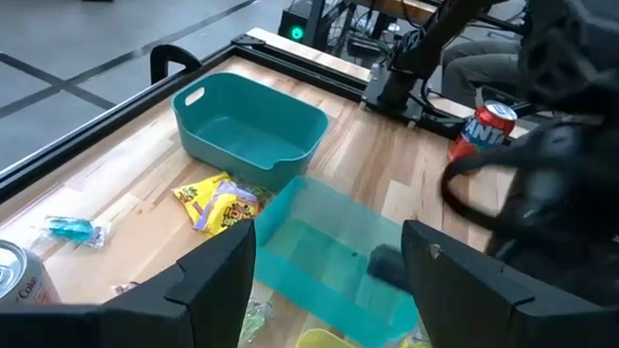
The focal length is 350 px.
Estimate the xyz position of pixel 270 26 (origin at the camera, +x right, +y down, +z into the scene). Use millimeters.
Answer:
(-379, -1422, 3335)

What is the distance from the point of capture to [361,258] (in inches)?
17.13

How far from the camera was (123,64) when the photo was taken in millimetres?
2273

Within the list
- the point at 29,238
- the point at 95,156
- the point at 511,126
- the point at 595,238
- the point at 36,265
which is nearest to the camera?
the point at 595,238

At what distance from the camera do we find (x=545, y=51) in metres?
0.212

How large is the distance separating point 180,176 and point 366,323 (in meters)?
0.305

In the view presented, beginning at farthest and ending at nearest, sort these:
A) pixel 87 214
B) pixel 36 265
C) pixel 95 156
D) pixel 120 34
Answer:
pixel 120 34 → pixel 95 156 → pixel 87 214 → pixel 36 265

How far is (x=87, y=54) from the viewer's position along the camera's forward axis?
227.0 cm

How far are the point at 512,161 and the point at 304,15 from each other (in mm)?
2181

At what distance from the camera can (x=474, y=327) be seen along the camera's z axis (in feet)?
0.232

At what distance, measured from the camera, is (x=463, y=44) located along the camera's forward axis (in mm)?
2112

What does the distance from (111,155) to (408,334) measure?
43.5cm

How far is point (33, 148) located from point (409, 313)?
1.849m

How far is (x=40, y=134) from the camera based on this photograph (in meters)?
1.636

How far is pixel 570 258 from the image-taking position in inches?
7.08

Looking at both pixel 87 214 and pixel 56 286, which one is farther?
pixel 87 214

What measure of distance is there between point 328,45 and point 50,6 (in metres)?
2.189

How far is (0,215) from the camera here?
364mm

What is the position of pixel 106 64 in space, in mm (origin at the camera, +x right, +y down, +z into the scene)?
(-1328, -715, 2225)

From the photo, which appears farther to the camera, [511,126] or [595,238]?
[511,126]

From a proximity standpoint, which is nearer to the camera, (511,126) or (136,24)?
(511,126)

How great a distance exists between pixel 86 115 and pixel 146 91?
1563 millimetres

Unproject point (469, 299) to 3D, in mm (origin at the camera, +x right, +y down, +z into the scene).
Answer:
(33, 26, 72)
